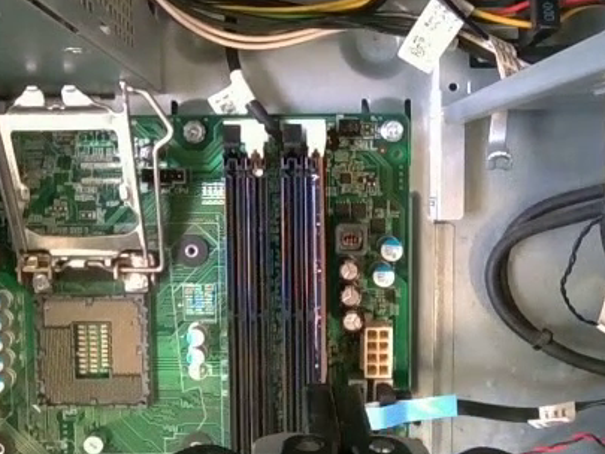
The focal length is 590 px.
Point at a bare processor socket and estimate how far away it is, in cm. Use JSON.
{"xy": [96, 348], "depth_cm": 21.9}
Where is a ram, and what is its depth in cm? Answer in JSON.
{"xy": [303, 288], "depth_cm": 21.2}
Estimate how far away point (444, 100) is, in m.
0.22
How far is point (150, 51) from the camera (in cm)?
20.4
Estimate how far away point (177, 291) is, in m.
0.22
